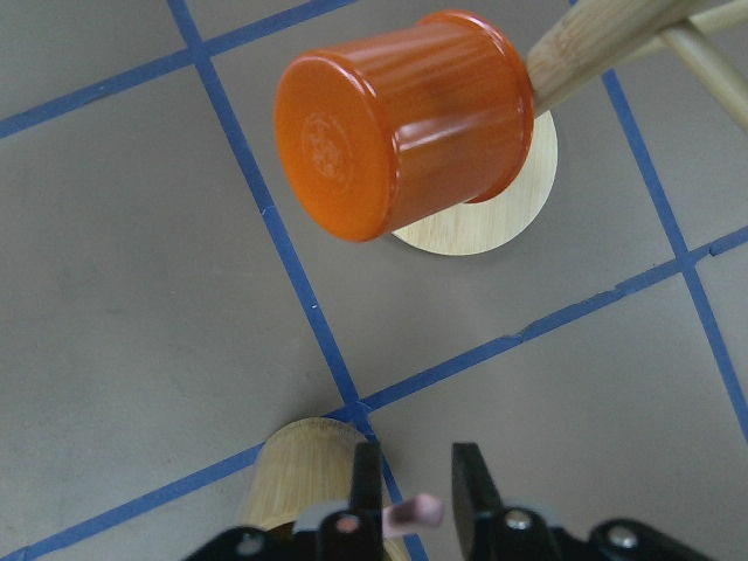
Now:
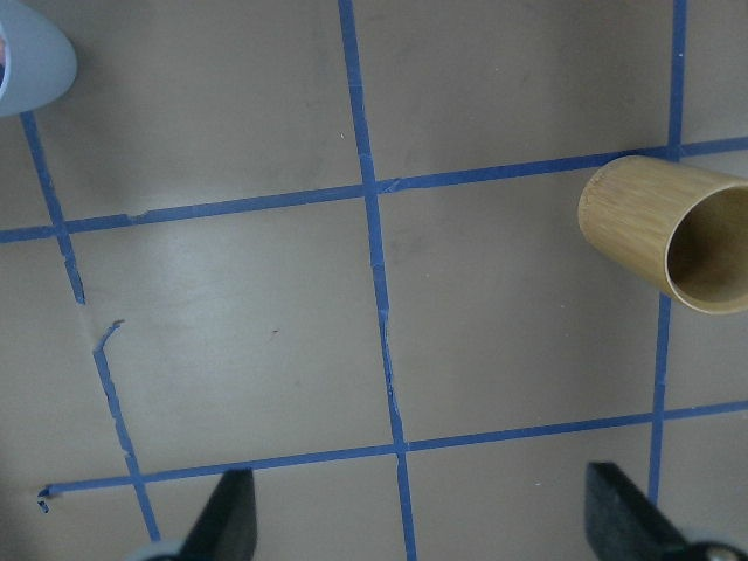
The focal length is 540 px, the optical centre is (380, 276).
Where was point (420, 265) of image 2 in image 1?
out of view
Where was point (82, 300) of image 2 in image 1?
out of view
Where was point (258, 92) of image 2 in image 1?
out of view
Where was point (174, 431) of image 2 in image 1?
out of view
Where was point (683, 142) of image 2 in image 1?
[361, 396]
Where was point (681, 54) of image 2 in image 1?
[315, 305]
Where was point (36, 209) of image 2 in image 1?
out of view
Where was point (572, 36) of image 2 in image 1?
[176, 328]
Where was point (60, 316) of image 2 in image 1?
out of view
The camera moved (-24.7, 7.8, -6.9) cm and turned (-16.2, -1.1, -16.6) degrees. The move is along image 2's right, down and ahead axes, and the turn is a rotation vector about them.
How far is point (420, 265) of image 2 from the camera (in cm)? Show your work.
Same point in image 1: out of view, so can't triangulate
Depth ≈ 44.4 cm
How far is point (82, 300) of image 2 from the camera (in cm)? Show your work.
Same point in image 1: out of view, so can't triangulate
Depth ≈ 44.5 cm
